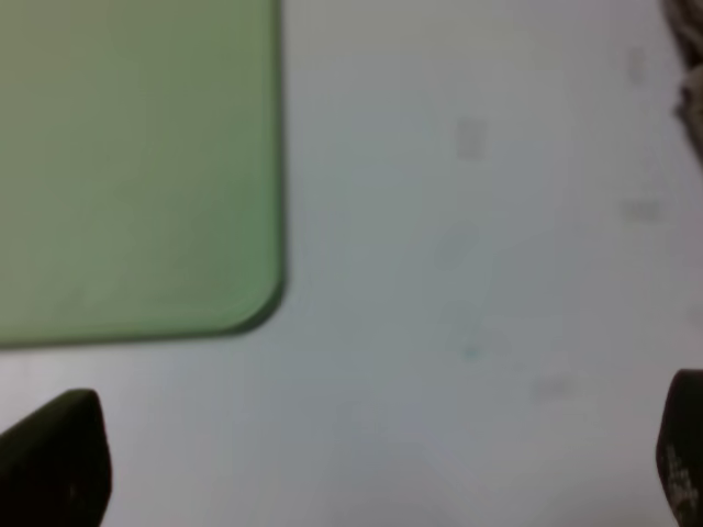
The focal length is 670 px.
What depth would a depth sensor at the camera report for point (294, 256) in metres?
Answer: 0.382
Quick one: depth of point (456, 201) in metres?
Answer: 0.407
Is point (168, 463) farther from the camera than point (643, 24), or is it the other way around?
Answer: point (643, 24)
From the camera, how far is point (603, 404) in metres?
Answer: 0.390
